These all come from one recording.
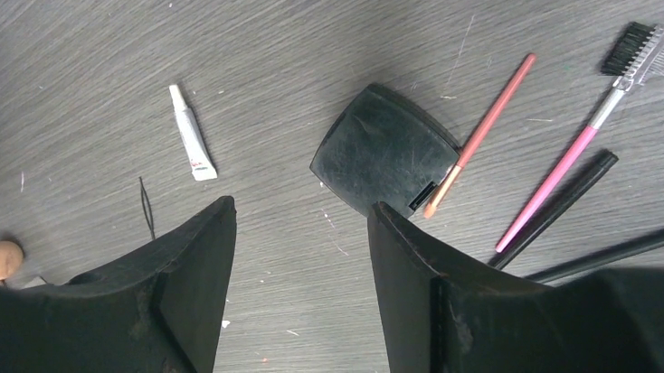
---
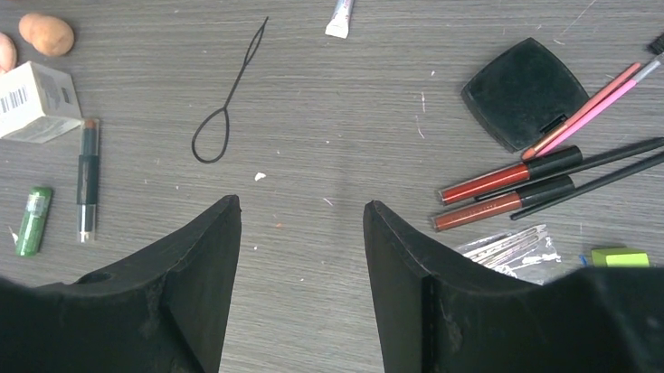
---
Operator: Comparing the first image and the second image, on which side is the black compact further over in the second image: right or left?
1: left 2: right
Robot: 2: right
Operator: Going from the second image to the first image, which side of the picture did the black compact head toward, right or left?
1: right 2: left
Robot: 2: left
